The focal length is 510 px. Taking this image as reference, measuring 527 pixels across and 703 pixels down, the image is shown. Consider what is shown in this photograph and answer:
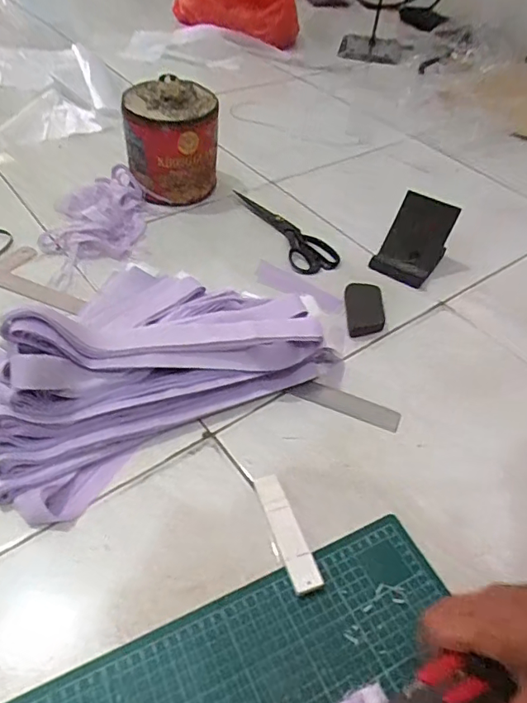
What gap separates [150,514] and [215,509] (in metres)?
0.062

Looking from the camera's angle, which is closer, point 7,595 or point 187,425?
point 7,595

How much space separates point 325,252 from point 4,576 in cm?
58.0

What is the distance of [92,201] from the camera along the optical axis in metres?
0.808

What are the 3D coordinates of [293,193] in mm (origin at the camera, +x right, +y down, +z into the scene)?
(53, -278, 905)

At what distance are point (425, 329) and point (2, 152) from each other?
77.5 centimetres

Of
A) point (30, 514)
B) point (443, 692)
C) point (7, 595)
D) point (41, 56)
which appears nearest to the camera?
point (443, 692)

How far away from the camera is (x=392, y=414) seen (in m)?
0.590

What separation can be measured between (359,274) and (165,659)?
549 mm

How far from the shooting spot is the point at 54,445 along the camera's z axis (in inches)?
19.81

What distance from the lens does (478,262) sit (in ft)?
2.640

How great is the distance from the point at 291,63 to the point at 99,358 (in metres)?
1.203

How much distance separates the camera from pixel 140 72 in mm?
1317

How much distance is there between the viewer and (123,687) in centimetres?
39.0

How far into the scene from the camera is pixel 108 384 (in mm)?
540

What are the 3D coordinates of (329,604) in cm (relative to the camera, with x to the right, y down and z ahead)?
(5.8, 21.8, 44.4)

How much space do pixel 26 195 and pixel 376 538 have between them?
0.736 meters

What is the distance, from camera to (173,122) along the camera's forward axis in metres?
0.745

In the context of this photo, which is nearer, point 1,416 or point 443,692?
point 443,692

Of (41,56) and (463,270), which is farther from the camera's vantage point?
(41,56)

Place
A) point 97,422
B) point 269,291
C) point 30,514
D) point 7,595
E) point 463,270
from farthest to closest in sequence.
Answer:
point 463,270, point 269,291, point 97,422, point 30,514, point 7,595

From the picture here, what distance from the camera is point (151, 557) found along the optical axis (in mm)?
464

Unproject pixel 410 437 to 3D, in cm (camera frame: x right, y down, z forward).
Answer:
(16.4, 9.6, 57.3)
